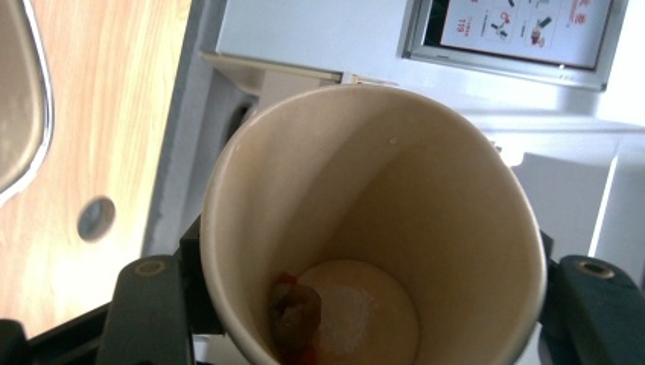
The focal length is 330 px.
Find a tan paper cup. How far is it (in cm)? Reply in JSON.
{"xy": [373, 221], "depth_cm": 14.8}
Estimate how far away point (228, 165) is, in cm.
8.0
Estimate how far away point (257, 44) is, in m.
1.492
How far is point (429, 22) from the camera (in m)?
1.374
